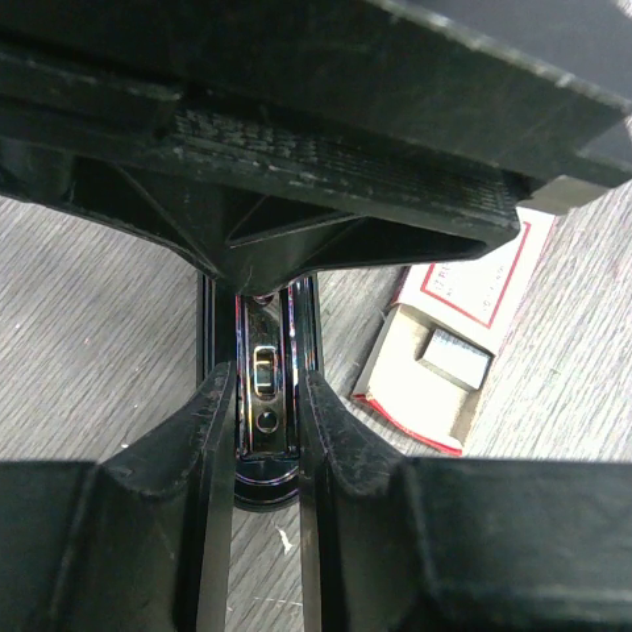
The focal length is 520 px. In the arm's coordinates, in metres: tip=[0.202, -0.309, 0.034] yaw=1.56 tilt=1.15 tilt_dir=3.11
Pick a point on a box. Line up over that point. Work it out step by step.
Box: at (452, 310)
Going straight down, the gripper lands at: (264, 376)
Gap right in the image ≈ 0.060 m
Gap up in the image ≈ 0.023 m
Image right, in the arm's axes = (cos(yaw), sin(yaw)) = (cos(1.56), sin(1.56)) = (0.011, 1.000)
Image up, in the arm's axes = (-sin(yaw), cos(yaw)) = (-1.000, 0.011)
Move = gap right * image right + gap up * image up = 0.060 * (0.011, 1.000) + 0.023 * (-1.000, 0.011) = (-0.022, 0.060) m
Target = tip + move = (0.202, -0.309) + (-0.022, 0.060) = (0.180, -0.249) m
Length of the move = sqrt((-0.022)^2 + 0.060^2) = 0.064 m
Lined up before moving (within 0.02 m)? 0.064 >= 0.02, so no
